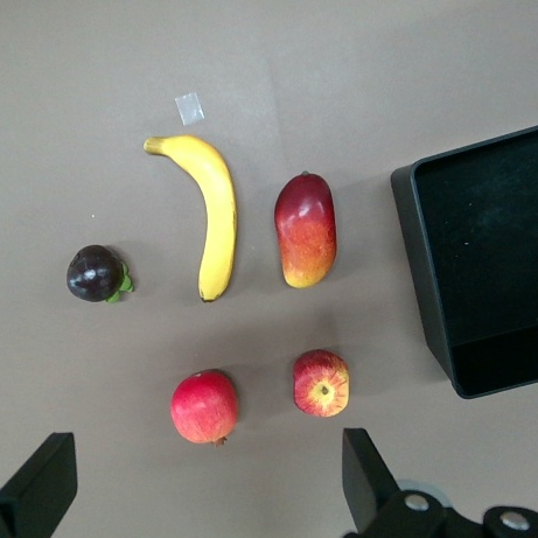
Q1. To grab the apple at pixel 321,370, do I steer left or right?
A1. Right.

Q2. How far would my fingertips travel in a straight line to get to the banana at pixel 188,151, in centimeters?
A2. 36.2 centimeters.

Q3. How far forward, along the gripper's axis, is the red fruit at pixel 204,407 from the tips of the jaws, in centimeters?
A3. 31.9 centimeters.

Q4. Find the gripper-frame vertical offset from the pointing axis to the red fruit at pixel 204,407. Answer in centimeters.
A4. Down 11.7 centimeters.

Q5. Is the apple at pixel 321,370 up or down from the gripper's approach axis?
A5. Down.

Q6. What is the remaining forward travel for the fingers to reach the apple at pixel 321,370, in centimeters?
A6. 31.8 centimeters.

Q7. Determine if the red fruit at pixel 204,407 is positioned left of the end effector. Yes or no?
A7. Yes.

